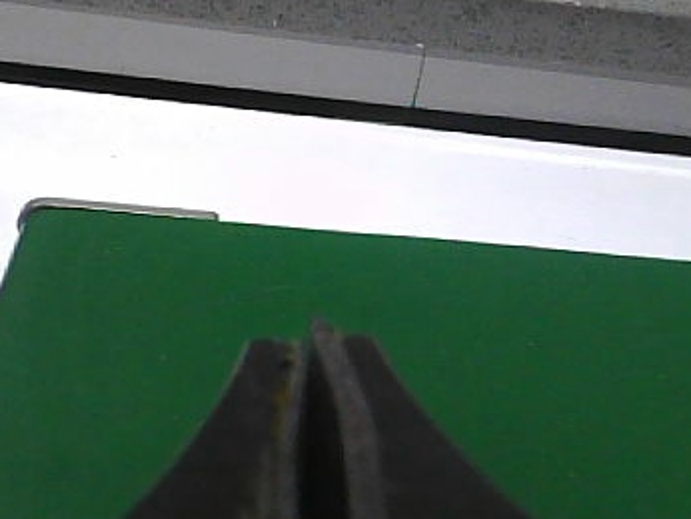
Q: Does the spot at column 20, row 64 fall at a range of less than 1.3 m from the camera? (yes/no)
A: yes
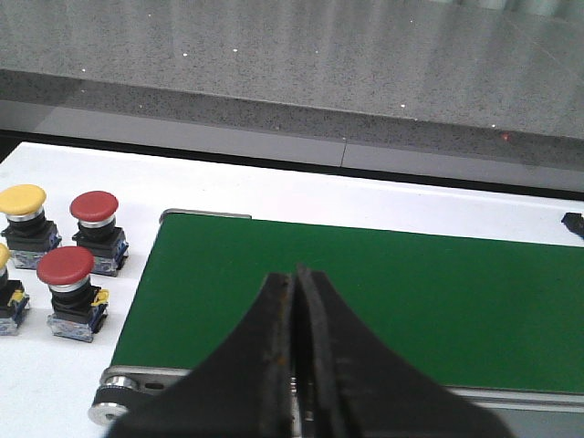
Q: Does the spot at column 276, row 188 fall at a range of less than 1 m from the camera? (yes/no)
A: yes
